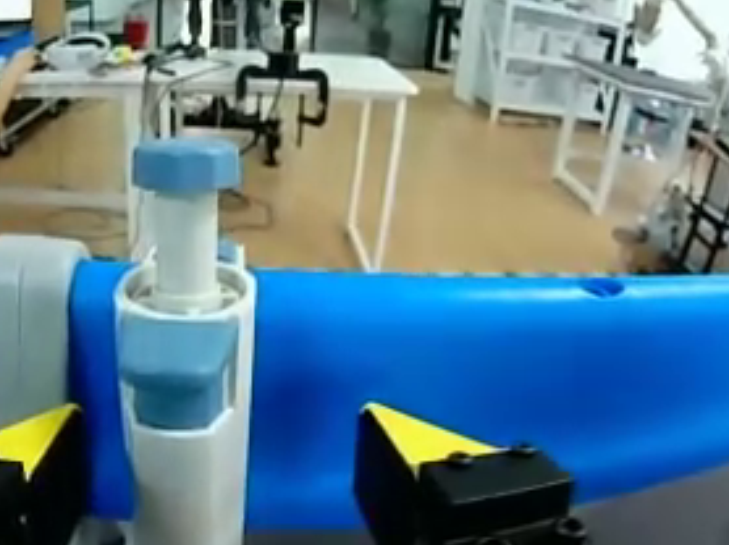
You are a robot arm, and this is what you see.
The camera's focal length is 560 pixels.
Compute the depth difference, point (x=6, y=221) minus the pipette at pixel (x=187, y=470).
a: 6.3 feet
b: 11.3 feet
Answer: a
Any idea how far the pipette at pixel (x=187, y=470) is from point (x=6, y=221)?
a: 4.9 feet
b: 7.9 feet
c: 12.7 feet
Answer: b
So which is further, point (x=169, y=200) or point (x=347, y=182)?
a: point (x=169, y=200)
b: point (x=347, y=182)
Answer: b
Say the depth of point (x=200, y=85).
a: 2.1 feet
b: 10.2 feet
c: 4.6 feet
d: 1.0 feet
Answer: c
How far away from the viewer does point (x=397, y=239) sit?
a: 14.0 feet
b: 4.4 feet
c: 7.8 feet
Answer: c
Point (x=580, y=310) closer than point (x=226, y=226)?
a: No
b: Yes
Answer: b
